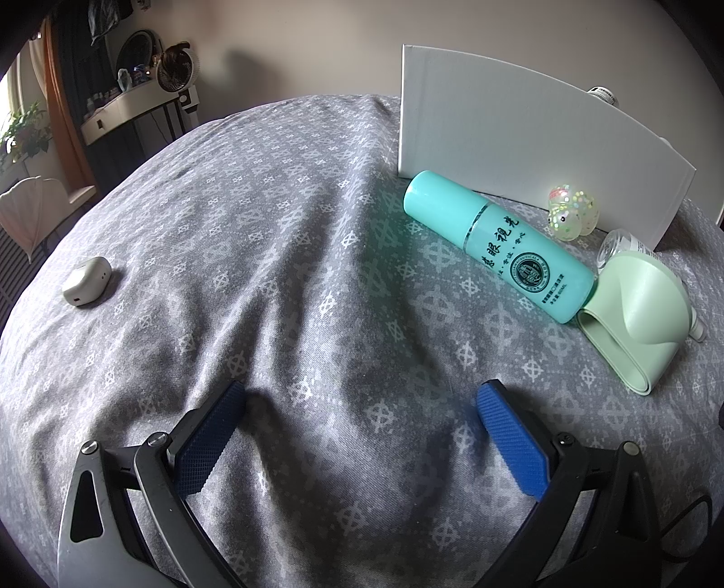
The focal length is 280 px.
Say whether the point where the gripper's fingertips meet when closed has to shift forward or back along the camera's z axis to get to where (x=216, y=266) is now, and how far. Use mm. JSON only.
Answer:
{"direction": "forward", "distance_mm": 21}

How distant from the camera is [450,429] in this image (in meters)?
0.093

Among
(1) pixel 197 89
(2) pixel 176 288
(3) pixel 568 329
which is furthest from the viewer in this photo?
(1) pixel 197 89

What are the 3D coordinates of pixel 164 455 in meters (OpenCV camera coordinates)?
(-0.055, 0.045, 0.055)

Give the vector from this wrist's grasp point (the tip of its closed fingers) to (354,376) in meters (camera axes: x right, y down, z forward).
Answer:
(-0.001, -0.004, -0.025)

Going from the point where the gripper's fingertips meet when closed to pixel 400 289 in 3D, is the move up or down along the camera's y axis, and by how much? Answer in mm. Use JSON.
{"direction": "up", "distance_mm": 39}

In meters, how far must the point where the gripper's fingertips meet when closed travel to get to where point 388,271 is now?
0.052

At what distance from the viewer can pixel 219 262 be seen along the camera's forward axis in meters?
0.153

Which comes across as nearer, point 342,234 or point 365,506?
point 365,506

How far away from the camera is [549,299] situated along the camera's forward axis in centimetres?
11.8

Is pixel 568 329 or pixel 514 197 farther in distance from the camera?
pixel 514 197

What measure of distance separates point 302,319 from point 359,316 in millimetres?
26

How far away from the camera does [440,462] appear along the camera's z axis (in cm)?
8.5

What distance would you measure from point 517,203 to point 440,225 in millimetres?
100

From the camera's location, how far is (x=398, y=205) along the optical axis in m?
0.186

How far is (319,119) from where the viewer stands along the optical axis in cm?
34.4

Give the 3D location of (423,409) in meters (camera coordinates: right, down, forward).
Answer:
(0.025, 0.043, 0.099)

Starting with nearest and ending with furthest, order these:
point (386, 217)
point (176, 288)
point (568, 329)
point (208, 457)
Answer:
point (208, 457) → point (568, 329) → point (176, 288) → point (386, 217)

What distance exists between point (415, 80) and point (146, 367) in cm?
23.8

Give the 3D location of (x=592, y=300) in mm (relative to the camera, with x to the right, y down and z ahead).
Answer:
(117, 1, 102)

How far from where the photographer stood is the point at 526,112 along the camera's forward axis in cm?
13.2

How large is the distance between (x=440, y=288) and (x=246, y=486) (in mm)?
126

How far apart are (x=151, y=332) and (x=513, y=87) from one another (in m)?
0.266

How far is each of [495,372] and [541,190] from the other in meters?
0.157

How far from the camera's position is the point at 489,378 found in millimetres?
108

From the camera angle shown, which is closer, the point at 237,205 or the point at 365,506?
the point at 365,506

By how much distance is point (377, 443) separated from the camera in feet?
0.294
